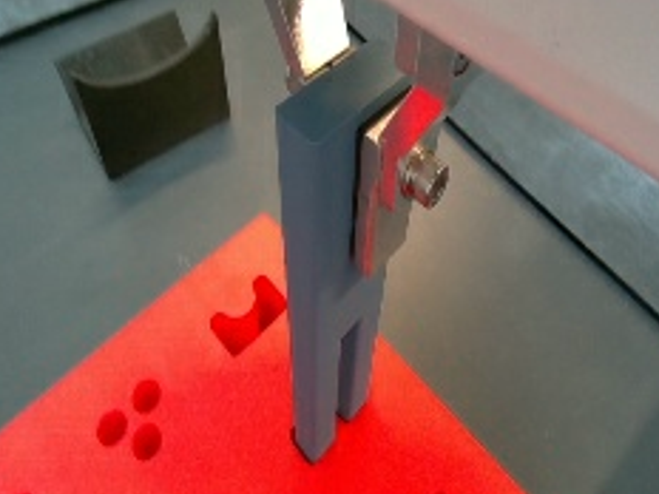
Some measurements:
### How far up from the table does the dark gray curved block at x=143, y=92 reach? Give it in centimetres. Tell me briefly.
It stands 6.8 cm high.

